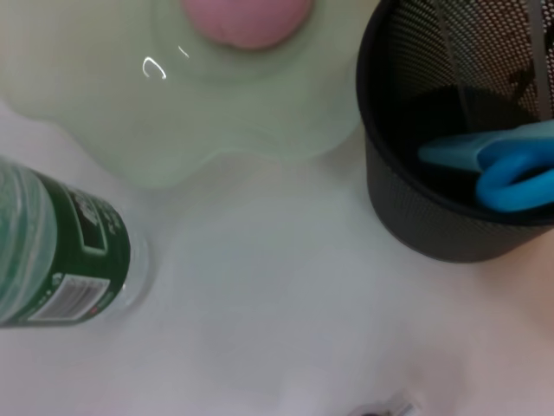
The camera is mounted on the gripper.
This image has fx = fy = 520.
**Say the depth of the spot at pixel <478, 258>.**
0.218 metres, roughly.

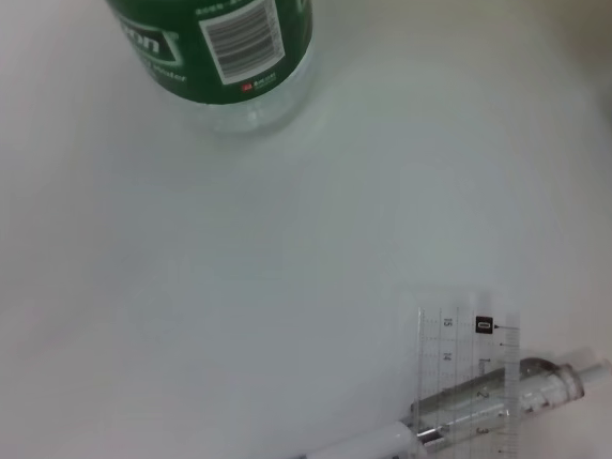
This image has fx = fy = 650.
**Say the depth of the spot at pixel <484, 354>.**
0.203 metres, roughly.

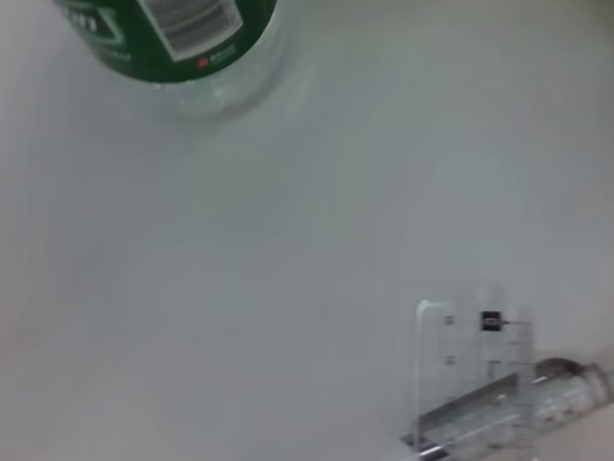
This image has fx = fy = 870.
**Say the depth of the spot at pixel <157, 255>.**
0.253 metres, roughly.

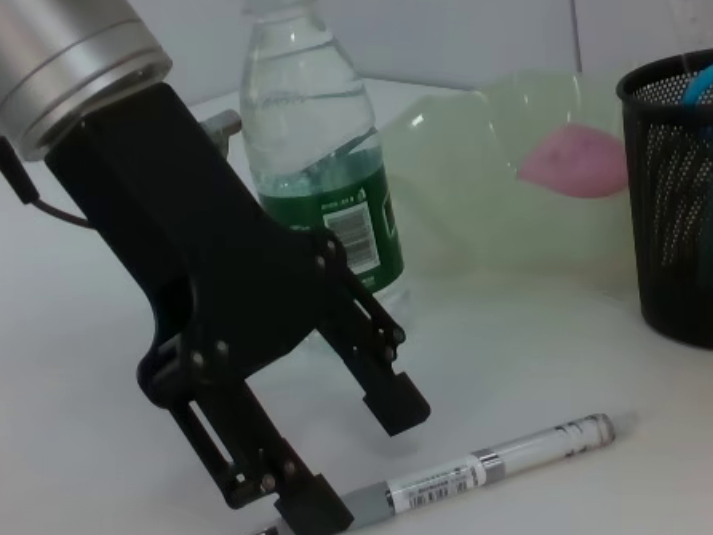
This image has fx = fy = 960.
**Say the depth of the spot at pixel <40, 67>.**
0.282 metres, roughly.

